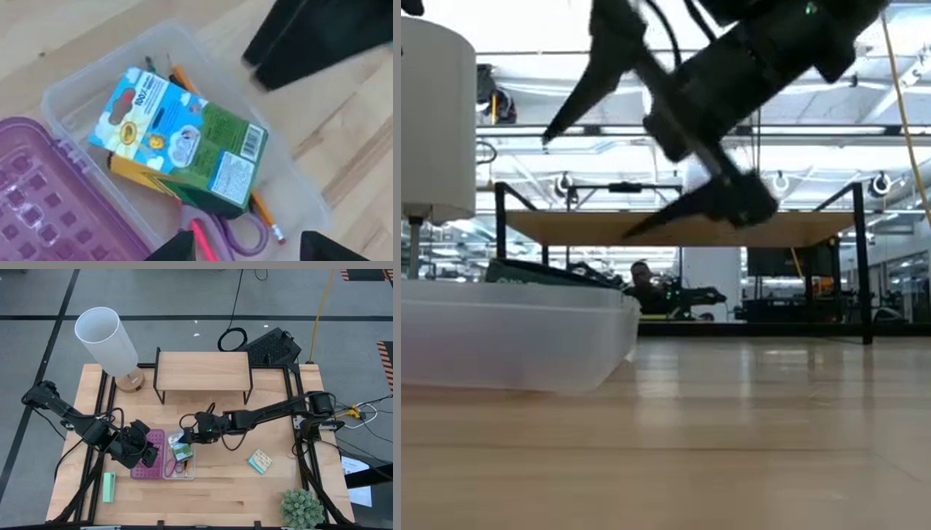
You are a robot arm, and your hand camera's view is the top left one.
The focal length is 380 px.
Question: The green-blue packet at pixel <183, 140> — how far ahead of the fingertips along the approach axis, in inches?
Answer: roughly 6.4in

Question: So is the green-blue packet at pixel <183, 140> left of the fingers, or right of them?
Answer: left

